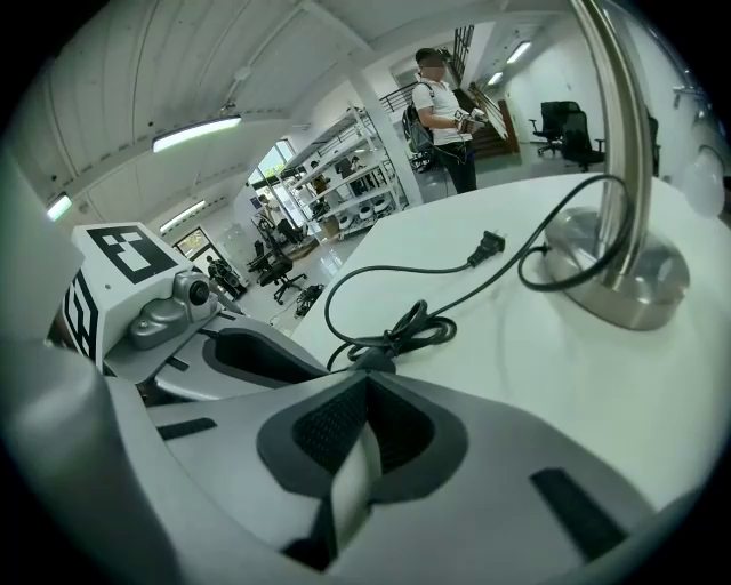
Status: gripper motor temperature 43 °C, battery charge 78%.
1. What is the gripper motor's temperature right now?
The gripper motor is at 43 °C.
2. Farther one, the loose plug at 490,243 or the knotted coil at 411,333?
The loose plug.
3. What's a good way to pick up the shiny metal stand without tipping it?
Grip the upright pole firmly and keep it vertical as you lift, watching that nothing snags on it.
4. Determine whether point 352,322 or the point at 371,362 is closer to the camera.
The point at 371,362.
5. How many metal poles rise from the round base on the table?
One
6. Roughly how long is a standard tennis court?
About 24 metres (78 feet)
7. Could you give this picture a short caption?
Wrist view of a bright workshop
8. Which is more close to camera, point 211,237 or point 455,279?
Point 455,279.
